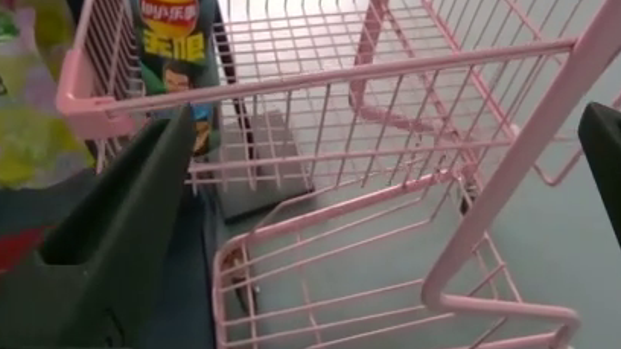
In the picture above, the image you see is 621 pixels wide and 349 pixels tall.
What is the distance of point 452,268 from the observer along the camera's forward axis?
0.564m

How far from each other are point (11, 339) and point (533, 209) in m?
1.227

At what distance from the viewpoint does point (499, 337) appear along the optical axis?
921mm

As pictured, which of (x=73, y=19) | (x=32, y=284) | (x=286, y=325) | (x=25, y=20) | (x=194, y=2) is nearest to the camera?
(x=32, y=284)

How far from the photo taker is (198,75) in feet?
1.334

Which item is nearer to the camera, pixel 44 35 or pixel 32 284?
pixel 32 284

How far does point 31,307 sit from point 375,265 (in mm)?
1017

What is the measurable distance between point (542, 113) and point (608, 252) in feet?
2.854

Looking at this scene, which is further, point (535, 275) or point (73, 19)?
point (535, 275)

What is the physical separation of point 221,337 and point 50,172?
0.414 m

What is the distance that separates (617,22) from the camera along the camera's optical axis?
1.050 feet

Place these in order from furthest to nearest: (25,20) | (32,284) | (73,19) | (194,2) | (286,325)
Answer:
(286,325) → (73,19) → (25,20) → (194,2) → (32,284)

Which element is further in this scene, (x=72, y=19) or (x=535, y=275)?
(x=535, y=275)

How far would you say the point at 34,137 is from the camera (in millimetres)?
566

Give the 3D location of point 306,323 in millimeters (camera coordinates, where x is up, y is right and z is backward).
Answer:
(-281, -5, -970)

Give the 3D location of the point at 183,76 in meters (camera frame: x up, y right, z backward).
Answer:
(0.079, -0.101, -0.404)

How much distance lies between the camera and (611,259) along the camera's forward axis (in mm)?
1069

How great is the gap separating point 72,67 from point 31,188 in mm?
268

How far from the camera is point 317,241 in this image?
108.0 centimetres

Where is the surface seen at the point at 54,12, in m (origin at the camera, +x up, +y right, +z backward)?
(0.187, -0.295, -0.583)

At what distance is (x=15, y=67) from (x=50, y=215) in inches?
6.63

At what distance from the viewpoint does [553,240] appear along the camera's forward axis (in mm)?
1107

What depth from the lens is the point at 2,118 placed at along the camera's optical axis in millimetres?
546
